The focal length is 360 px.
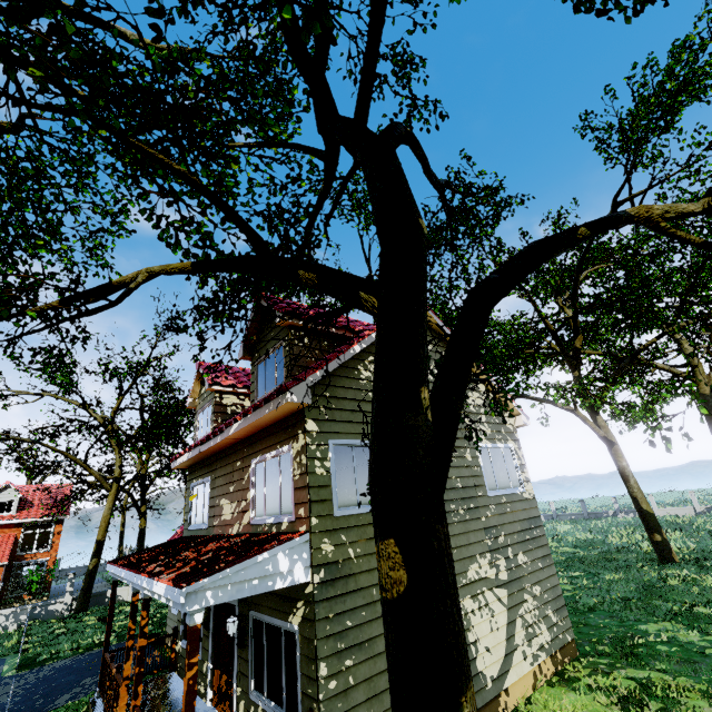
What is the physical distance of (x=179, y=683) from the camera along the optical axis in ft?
31.0

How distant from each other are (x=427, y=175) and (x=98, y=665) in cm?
1862

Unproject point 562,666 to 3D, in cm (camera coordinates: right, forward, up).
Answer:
(514, 886, -774)

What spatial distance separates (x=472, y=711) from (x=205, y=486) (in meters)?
11.0

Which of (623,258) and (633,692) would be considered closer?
(633,692)

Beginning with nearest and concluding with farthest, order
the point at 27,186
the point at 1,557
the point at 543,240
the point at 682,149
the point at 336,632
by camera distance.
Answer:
the point at 543,240, the point at 336,632, the point at 27,186, the point at 682,149, the point at 1,557

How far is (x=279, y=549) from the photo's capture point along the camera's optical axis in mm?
5707

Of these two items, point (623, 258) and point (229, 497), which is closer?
point (229, 497)

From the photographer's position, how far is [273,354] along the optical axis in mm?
8609

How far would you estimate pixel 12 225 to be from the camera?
361 inches

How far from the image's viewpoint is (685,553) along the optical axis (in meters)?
18.6

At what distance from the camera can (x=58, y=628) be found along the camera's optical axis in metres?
18.1

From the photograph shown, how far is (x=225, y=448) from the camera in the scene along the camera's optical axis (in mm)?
10008

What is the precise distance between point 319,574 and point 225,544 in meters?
2.53

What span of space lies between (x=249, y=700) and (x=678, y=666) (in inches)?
382

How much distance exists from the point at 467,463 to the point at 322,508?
4.72 meters

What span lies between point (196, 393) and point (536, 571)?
1209cm

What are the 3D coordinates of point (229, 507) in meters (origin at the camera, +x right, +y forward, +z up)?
(-3.21, 9.05, -3.86)

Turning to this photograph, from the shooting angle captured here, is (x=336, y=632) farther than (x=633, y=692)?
No

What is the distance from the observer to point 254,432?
8500 mm

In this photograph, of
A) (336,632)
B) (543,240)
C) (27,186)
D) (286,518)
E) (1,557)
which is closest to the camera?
(543,240)

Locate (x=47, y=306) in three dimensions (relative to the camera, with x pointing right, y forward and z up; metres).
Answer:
(-4.36, 5.03, 0.70)

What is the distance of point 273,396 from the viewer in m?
7.04
